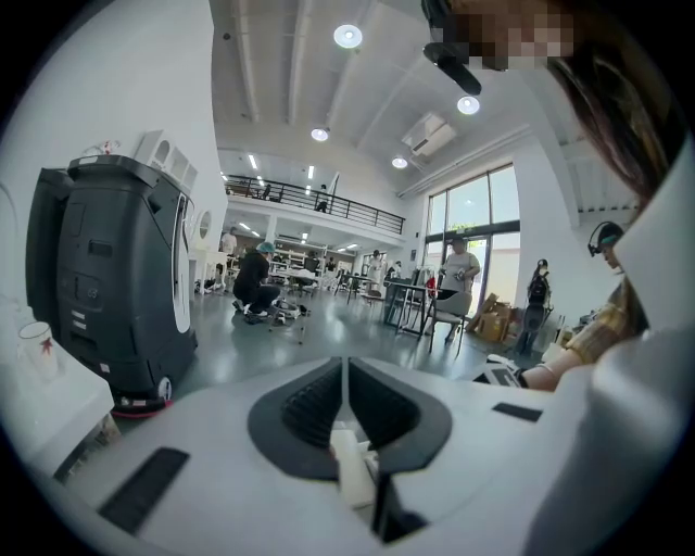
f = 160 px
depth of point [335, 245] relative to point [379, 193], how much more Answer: around 0.95 m
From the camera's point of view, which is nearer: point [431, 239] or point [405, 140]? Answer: point [405, 140]
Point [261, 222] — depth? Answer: around 5.52 m
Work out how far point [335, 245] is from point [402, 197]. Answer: around 3.65 m
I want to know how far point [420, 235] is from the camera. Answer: around 5.66 m
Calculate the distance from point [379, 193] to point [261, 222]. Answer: around 4.76 m
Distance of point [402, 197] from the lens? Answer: around 6.45 m
